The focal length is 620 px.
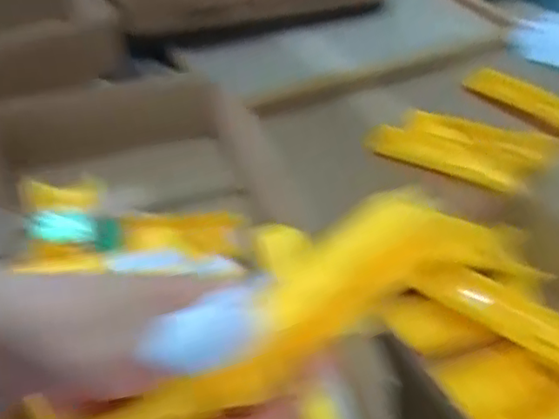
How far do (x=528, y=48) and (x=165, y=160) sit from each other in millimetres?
583

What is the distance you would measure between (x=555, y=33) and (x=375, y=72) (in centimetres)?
33.2

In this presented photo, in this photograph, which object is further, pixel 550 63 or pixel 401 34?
pixel 401 34

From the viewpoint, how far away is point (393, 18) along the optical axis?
1.056 m

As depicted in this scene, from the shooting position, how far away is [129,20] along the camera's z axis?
75.3 centimetres

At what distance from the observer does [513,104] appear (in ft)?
2.783

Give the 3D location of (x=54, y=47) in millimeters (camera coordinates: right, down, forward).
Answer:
(-262, -189, 730)

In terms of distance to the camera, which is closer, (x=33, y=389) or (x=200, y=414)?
(x=200, y=414)

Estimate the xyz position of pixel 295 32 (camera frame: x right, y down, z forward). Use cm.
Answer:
(2.5, -27.7, 96.5)

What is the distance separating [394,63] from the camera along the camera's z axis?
32.36 inches

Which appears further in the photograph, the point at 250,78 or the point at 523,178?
the point at 250,78

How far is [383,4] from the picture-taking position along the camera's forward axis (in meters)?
1.019

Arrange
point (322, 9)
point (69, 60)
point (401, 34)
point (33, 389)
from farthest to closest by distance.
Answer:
1. point (401, 34)
2. point (322, 9)
3. point (69, 60)
4. point (33, 389)

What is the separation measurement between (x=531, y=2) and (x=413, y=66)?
563 mm

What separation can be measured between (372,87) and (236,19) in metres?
0.216

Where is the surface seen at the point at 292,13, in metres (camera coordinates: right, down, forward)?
(0.020, -0.300, 0.944)

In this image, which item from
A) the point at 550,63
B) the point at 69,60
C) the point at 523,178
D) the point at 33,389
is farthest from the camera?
the point at 550,63

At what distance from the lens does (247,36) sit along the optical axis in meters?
0.901

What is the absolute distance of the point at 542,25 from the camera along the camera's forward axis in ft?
3.098

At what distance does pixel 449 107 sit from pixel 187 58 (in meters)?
0.375

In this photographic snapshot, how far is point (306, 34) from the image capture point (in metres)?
0.977

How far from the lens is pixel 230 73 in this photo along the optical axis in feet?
3.032

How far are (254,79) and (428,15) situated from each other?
0.359 meters
